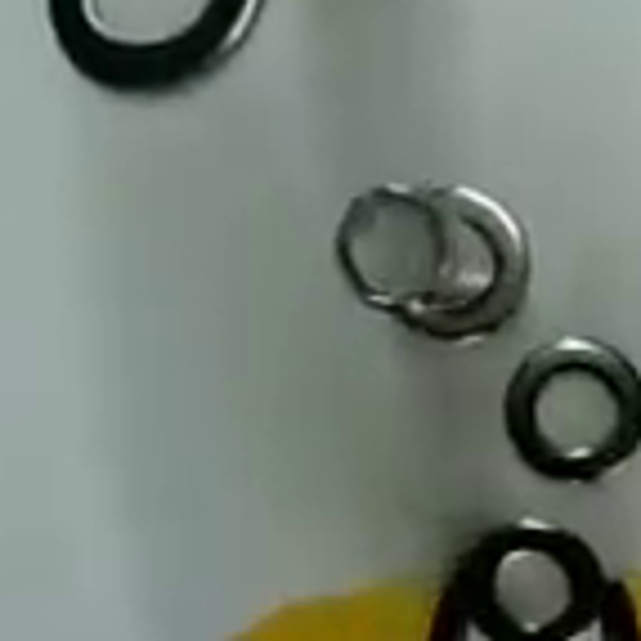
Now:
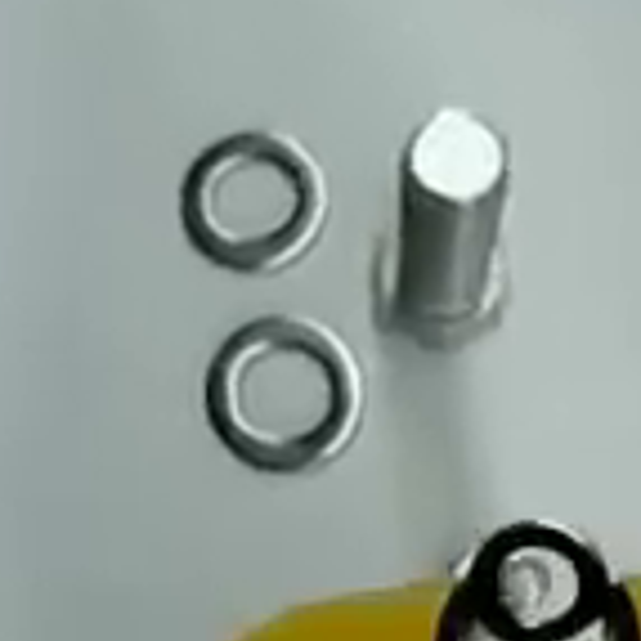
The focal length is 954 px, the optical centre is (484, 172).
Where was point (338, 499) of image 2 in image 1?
[232, 120]
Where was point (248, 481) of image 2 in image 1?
[117, 111]
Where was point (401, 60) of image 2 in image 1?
out of view
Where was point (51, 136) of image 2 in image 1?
out of view
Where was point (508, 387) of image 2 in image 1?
out of view
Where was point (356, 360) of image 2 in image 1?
out of view
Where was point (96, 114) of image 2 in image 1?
out of view
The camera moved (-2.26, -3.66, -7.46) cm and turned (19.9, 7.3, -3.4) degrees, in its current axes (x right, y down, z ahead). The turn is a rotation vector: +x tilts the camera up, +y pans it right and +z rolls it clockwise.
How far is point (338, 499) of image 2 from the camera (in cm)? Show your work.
Same point in image 1: (232, 120)
Lens distortion: too large to triangulate
Depth ≈ 20.0 cm
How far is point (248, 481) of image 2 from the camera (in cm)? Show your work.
Same point in image 1: (117, 111)
Lens distortion: too large to triangulate
Depth ≈ 20.0 cm
